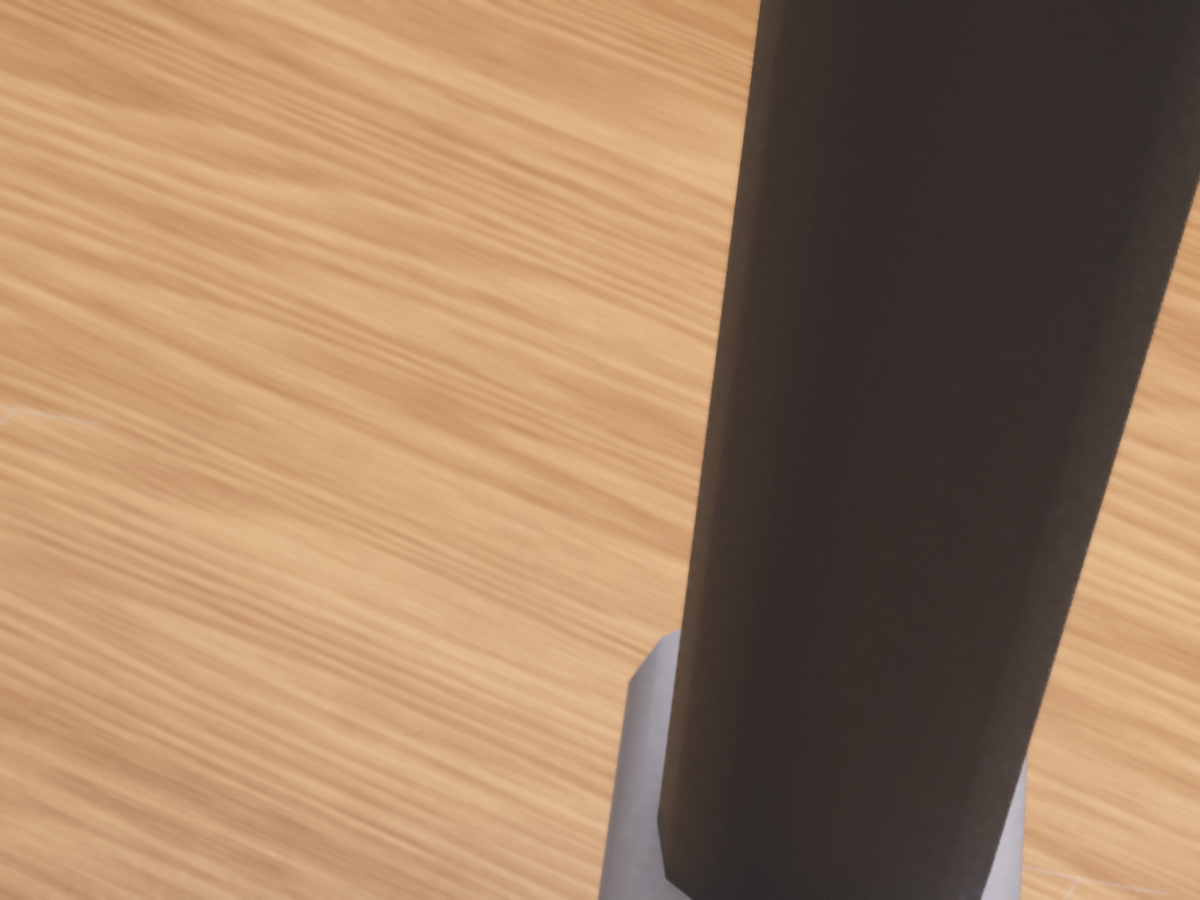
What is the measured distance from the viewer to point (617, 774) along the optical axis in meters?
0.640

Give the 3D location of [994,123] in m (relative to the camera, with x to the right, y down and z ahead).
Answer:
(0.050, -0.041, 0.399)

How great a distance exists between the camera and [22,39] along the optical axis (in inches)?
36.40

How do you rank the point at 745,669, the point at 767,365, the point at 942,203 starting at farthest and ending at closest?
the point at 745,669
the point at 767,365
the point at 942,203

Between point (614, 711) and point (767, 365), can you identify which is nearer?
point (767, 365)

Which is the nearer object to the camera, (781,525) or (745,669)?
(781,525)

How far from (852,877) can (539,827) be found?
0.244 m

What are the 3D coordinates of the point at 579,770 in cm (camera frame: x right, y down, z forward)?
(-0.5, 8.2, 80.1)

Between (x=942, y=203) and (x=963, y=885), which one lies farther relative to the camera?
(x=963, y=885)

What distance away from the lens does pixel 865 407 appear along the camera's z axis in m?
0.450

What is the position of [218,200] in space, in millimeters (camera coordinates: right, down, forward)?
(-109, -71, 898)

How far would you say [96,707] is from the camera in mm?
795

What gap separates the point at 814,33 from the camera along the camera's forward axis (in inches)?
16.05

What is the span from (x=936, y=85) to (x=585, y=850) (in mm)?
420

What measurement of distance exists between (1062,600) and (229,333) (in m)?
0.408

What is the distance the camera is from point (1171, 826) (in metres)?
0.813

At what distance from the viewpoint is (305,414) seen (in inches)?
33.73

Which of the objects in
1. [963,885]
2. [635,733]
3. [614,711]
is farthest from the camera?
[614,711]

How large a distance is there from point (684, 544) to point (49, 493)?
169 millimetres

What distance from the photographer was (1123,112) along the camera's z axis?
40.0 cm

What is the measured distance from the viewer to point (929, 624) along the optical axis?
1.604 feet

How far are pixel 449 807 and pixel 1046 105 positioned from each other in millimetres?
427

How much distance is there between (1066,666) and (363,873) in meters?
0.198
